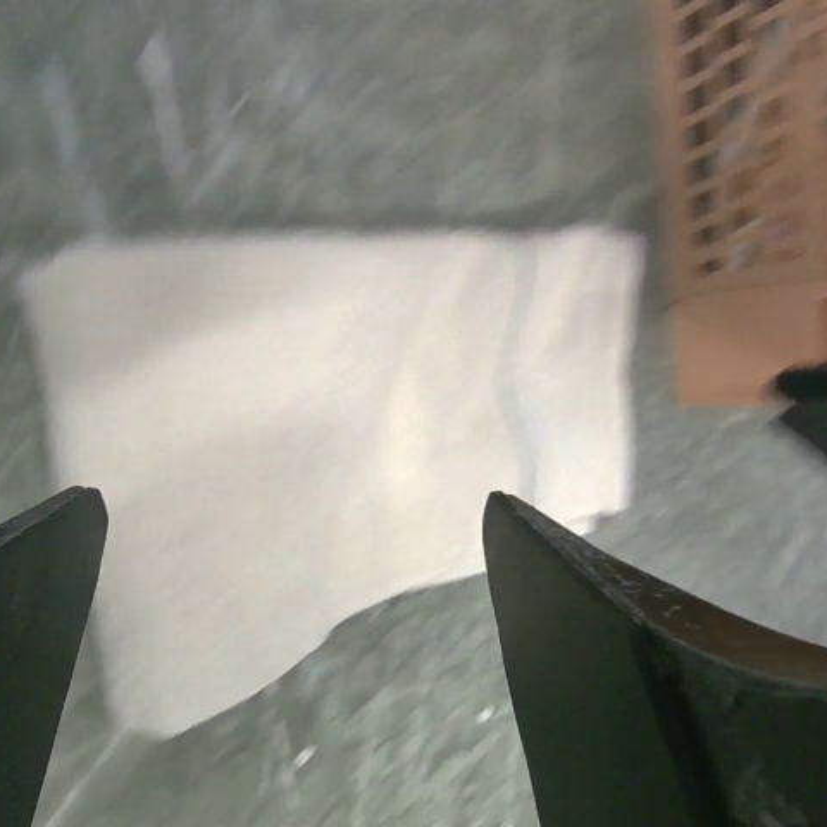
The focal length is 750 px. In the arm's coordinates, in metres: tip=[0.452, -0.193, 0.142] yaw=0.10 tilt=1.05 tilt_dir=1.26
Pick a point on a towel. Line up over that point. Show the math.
Towel: at (310, 386)
Spot straight below the gripper: (87, 475)
Offset right in the image ≈ 0.093 m
Offset up in the image ≈ 0.036 m
Image right, in the arm's axes = (cos(yaw), sin(yaw)) = (cos(0.10), sin(0.10)) = (0.995, 0.100)
Image up, in the arm's axes = (-sin(yaw), cos(yaw)) = (-0.100, 0.995)
Move = offset right · image right + offset up · image up = 0.093 · (0.995, 0.100) + 0.036 · (-0.100, 0.995) = (0.089, 0.045) m
Goal = tip + move = (0.452, -0.193) + (0.089, 0.045) = (0.541, -0.148) m
Distance to move = √(0.089² + 0.045²) = 0.100 m
Lined up to begin with (within 0.02 m)? 0.100 ≥ 0.02, so no
